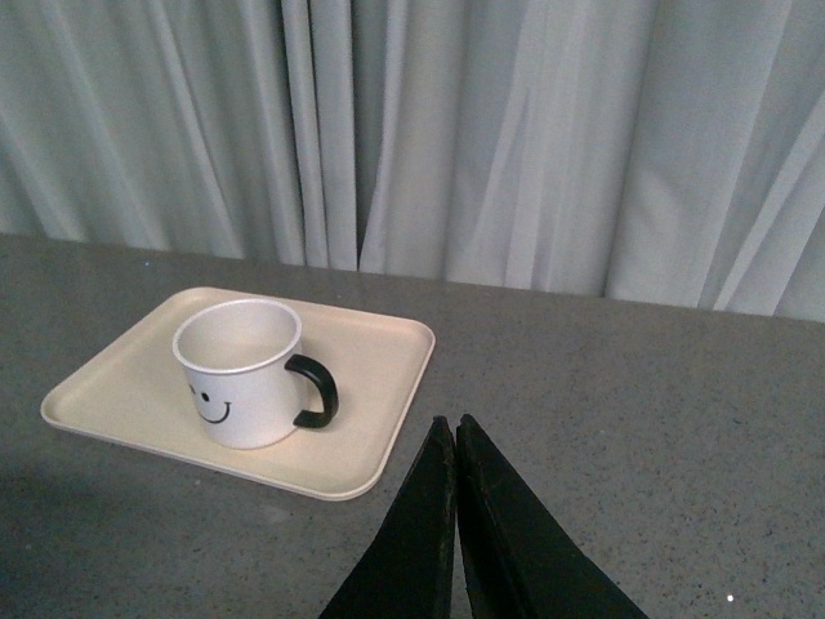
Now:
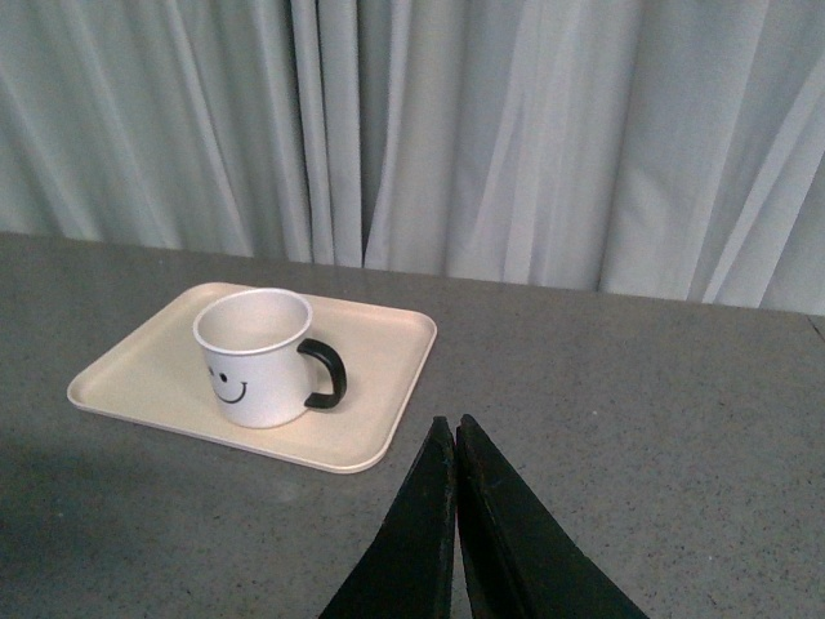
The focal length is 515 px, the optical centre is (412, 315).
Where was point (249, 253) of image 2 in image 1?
[239, 254]
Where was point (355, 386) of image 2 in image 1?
[347, 401]
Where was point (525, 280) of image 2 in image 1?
[527, 285]
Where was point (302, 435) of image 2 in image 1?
[290, 456]
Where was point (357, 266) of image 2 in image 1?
[352, 269]
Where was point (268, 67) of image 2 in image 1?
[257, 60]
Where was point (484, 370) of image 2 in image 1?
[484, 384]
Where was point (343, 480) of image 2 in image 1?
[334, 508]
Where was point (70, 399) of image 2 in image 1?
[43, 416]
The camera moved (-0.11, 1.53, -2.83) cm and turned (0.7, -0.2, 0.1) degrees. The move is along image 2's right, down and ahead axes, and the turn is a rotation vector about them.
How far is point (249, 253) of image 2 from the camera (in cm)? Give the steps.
In image 1: (239, 254)
Lens distortion: small
With the camera's turn undone = (239, 254) rotated by (-0.7, 0.2, -0.1) degrees = (241, 261)
Disparity in x = 241 - 249 = -8 px, too small to triangulate
Estimated depth ≈ 72.5 cm
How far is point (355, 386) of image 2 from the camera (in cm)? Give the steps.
In image 1: (347, 401)
Lens distortion: small
With the camera's turn undone = (347, 401) rotated by (-0.7, 0.2, -0.1) degrees = (349, 408)
Disparity in y = 408 - 386 = 22 px
Pixels from centre = 408 - 315 = 93 px
Depth = (focal length · move down - pixels from centre · move ahead) / disparity = (515 · 1.53 - 93 · (-2.83)) / 22 = (787.95 - (-263.19)) / 22 = 1051.14 / 22 = 47.8 cm
